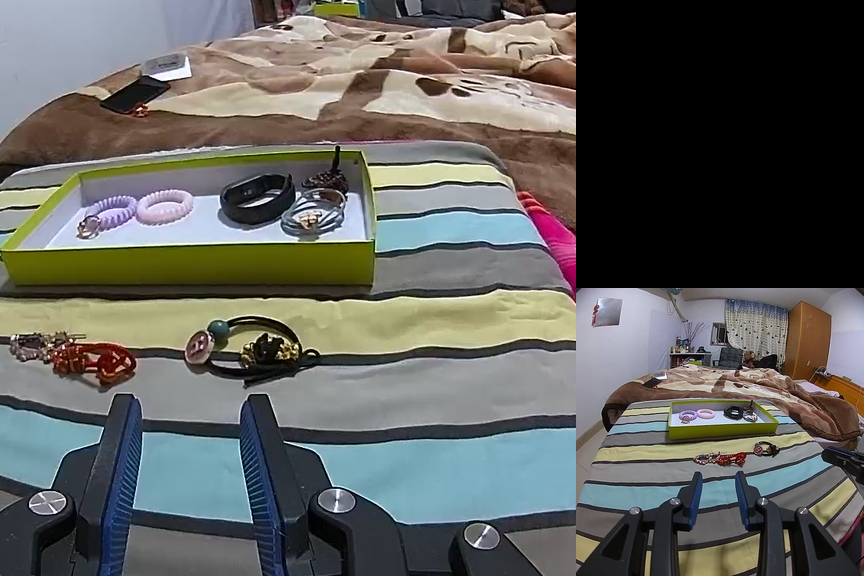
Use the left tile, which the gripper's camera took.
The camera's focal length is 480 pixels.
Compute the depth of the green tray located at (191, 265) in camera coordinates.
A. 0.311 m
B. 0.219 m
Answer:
A. 0.311 m
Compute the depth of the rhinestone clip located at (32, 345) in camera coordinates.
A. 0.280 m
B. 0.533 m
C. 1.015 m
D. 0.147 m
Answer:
A. 0.280 m
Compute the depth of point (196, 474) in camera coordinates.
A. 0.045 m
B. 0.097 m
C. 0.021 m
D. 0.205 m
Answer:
D. 0.205 m
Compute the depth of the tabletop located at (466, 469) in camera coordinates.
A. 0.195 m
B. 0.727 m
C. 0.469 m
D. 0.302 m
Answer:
A. 0.195 m
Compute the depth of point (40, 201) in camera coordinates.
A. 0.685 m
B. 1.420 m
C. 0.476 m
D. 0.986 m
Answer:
C. 0.476 m
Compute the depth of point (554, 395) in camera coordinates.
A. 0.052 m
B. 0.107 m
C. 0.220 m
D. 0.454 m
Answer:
C. 0.220 m
